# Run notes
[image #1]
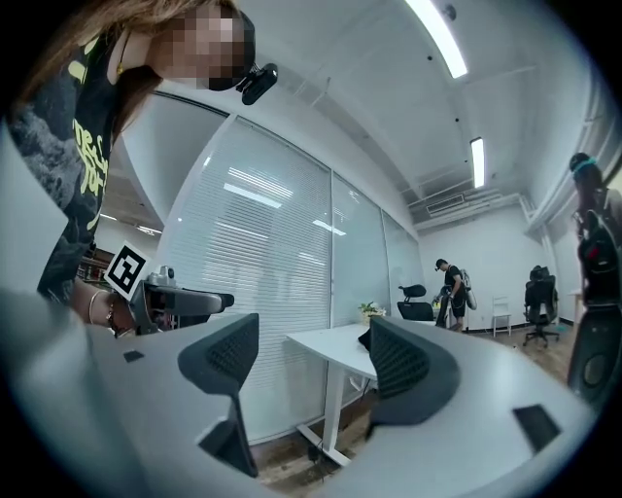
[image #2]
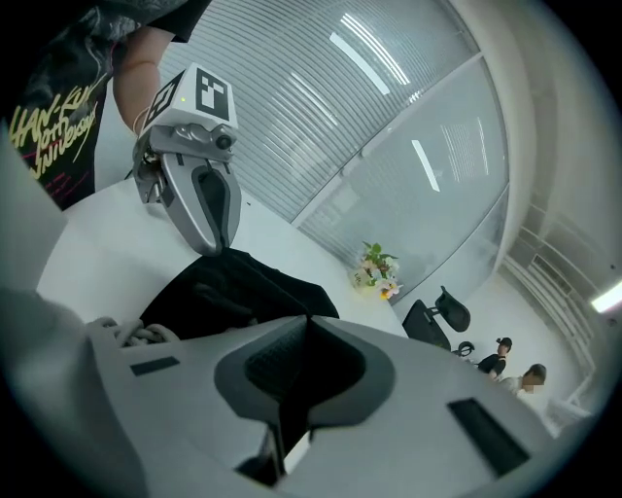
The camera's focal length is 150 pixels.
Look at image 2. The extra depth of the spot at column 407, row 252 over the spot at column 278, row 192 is 0.296 m.
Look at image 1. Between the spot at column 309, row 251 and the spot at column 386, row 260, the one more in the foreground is the spot at column 309, row 251.
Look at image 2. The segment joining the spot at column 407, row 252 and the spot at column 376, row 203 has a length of 0.424 m.
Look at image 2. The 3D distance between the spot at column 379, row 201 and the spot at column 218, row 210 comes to 0.602 m.
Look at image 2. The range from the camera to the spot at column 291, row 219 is 0.553 m.
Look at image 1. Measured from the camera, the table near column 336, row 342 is 0.703 m away.
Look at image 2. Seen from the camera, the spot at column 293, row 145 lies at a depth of 0.417 m.
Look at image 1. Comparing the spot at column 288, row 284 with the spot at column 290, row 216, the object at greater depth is the spot at column 290, row 216.
